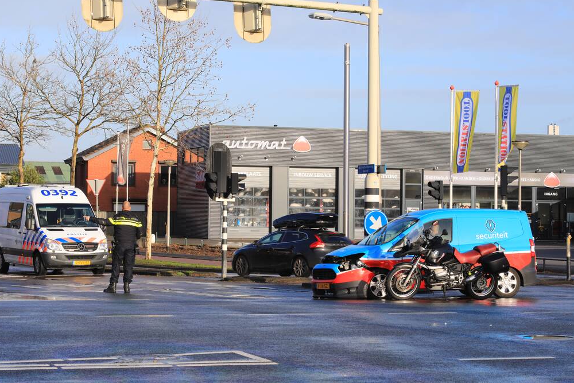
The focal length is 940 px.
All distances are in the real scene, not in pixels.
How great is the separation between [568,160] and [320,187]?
17047 millimetres

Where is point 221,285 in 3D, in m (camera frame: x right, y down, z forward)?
(-1.51, 2.18, 21.82)

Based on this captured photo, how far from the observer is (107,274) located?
27806 mm

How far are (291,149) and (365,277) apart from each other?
4069cm

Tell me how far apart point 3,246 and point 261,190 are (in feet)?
101

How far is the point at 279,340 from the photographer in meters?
10.7

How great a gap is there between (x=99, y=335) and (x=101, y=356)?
5.84ft

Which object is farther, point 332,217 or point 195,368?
point 332,217

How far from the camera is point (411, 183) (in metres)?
60.3

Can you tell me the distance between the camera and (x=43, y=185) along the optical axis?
90.8ft

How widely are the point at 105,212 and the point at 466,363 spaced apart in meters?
59.6

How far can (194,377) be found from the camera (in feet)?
26.6

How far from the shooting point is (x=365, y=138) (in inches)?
2306

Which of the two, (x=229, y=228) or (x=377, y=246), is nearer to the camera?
(x=377, y=246)

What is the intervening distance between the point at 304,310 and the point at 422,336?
3752mm

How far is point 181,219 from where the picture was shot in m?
64.6

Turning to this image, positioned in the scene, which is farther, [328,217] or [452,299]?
[328,217]

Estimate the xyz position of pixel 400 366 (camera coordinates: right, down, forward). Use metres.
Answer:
(1.07, 1.65, 8.93)

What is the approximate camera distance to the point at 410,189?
197ft

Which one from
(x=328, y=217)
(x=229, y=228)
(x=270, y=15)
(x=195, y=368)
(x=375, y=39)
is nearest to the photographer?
(x=195, y=368)

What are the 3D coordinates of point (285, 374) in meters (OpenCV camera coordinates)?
(-0.01, 1.62, 8.35)

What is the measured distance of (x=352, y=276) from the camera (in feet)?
59.0

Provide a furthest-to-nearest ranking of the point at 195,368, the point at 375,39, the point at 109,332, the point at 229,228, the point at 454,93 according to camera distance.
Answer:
1. the point at 229,228
2. the point at 454,93
3. the point at 375,39
4. the point at 109,332
5. the point at 195,368
